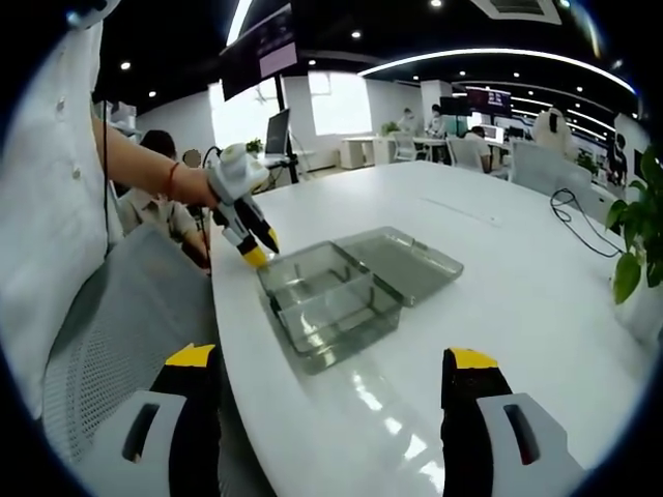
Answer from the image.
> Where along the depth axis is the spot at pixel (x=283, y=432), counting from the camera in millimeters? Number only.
139
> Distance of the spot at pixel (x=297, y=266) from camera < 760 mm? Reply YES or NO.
YES
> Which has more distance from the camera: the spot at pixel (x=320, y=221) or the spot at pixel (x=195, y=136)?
spot at pixel (x=195, y=136)
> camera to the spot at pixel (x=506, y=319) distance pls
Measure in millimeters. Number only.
200
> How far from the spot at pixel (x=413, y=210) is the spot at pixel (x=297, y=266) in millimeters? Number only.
341
